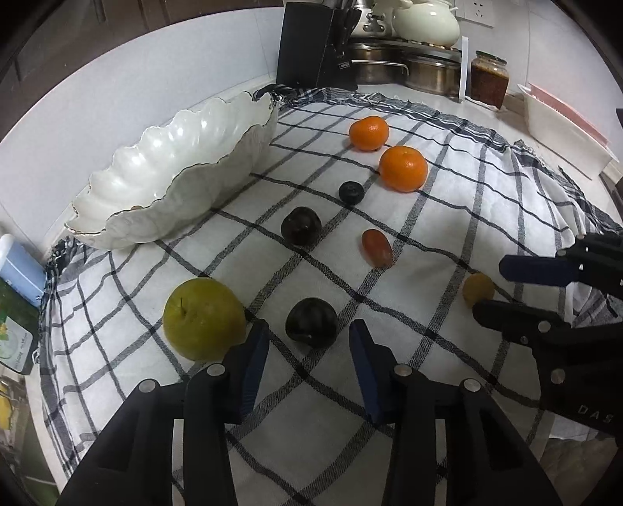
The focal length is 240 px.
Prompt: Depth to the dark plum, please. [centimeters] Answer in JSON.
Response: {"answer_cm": 11.9}

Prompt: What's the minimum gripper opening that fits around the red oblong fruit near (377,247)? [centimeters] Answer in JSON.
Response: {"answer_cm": 2.0}

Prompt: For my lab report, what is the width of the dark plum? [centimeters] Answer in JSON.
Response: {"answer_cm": 2.9}

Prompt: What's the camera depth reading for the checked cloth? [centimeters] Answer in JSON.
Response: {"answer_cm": 16.3}

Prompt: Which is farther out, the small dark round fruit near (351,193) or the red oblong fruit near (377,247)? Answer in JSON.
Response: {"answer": "small dark round fruit"}

